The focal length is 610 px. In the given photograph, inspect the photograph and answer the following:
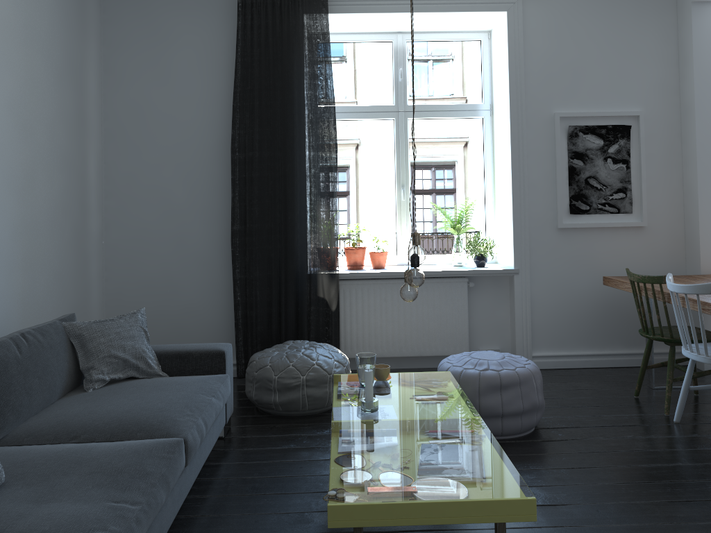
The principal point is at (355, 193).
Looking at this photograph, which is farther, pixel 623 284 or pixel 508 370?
pixel 623 284

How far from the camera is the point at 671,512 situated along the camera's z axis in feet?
8.08

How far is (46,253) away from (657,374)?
14.0 feet

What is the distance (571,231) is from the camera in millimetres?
4715

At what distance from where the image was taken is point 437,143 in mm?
5202

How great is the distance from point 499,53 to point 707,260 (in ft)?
7.28

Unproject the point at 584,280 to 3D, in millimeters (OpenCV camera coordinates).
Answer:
(1761, 671, 4707)

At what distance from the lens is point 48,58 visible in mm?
3808

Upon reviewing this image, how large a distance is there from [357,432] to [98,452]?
8.07 metres

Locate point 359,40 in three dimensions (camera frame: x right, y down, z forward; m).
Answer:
(0.03, -1.30, 5.19)

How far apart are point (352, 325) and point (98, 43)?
287 cm

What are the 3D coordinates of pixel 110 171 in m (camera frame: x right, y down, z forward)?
(-1.86, -0.17, 4.65)

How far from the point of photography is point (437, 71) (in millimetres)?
5217

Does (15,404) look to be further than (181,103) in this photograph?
No

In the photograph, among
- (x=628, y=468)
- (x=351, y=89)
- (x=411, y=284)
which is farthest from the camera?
(x=351, y=89)

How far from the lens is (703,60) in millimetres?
4572

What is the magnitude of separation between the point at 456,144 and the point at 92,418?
3557 millimetres

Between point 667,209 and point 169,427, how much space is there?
3.98 metres

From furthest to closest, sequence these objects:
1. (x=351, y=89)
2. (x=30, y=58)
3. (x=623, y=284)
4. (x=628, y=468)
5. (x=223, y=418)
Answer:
(x=351, y=89) → (x=623, y=284) → (x=30, y=58) → (x=223, y=418) → (x=628, y=468)

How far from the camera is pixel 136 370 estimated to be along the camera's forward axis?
3211mm

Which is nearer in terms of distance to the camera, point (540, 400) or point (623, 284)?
point (540, 400)

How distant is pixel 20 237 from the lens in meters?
3.44

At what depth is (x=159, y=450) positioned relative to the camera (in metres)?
2.24
